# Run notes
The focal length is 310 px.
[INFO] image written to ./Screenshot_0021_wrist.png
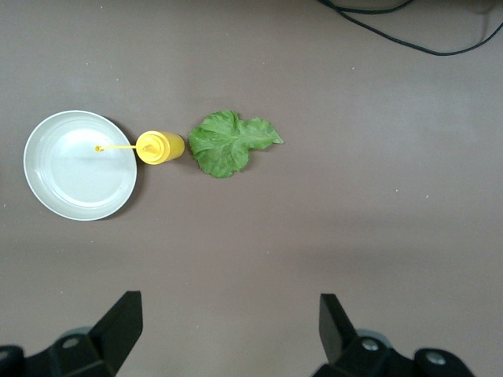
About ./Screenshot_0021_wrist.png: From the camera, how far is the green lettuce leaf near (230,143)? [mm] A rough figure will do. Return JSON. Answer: {"answer_mm": 556}
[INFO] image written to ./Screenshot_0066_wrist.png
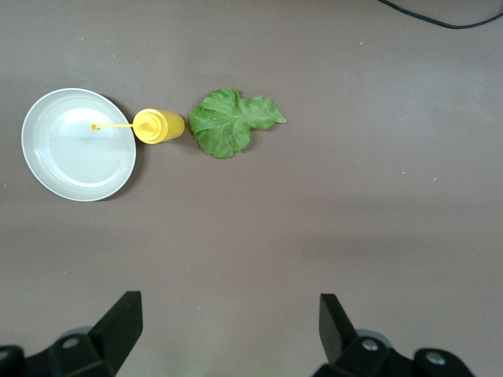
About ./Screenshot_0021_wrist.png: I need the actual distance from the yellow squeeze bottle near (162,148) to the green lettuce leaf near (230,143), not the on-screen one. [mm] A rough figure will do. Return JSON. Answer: {"answer_mm": 162}
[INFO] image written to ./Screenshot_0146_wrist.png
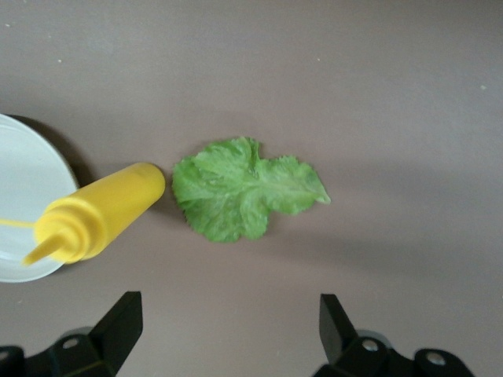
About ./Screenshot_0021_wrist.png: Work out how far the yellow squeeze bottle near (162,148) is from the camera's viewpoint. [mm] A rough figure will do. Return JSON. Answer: {"answer_mm": 421}
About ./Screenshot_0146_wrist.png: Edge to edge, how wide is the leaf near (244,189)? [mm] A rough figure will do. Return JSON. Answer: {"answer_mm": 138}
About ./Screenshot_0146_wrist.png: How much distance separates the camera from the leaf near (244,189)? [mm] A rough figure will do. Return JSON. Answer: {"answer_mm": 324}
